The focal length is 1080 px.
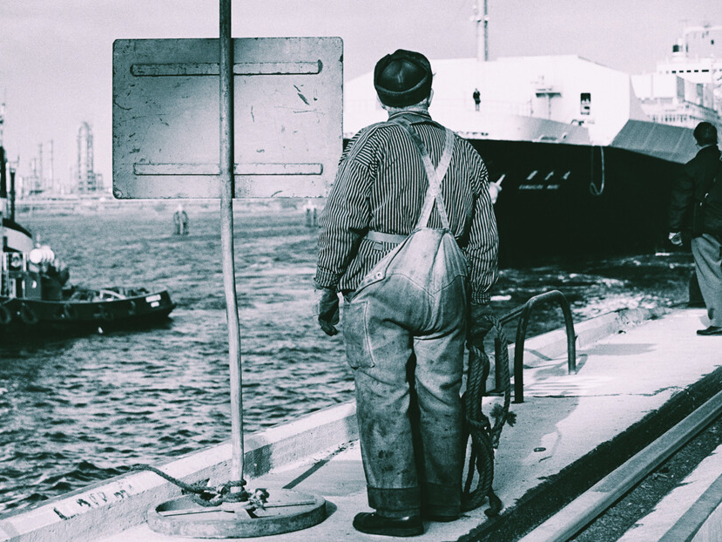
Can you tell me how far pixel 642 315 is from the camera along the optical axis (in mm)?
11042

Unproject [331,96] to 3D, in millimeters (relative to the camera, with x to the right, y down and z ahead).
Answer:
(-114, -674, 4152)

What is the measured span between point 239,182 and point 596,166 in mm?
33304

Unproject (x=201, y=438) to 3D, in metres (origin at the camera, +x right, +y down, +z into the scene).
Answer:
(-2.27, 2.39, 15.30)

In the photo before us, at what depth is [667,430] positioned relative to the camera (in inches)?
226

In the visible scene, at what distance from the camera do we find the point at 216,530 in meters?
3.90

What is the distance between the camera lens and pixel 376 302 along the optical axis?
375 centimetres

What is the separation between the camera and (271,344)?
84.0 ft

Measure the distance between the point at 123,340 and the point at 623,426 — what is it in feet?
80.6

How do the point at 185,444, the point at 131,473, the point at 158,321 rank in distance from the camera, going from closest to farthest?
the point at 131,473, the point at 185,444, the point at 158,321

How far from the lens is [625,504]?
4.27 meters

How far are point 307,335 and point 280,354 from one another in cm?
361

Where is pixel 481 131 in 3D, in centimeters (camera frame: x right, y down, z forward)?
(415, -483, 3717)

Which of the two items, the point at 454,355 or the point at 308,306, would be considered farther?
the point at 308,306

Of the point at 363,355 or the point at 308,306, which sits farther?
the point at 308,306

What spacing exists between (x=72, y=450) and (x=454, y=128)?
24.0 metres

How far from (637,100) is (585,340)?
3241 cm

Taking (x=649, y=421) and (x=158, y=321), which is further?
(x=158, y=321)

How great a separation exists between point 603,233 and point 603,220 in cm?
86

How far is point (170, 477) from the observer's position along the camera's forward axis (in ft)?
13.7

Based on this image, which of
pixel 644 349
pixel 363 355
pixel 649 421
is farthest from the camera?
pixel 644 349

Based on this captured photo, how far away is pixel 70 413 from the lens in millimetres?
18482

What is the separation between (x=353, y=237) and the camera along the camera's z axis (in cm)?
381
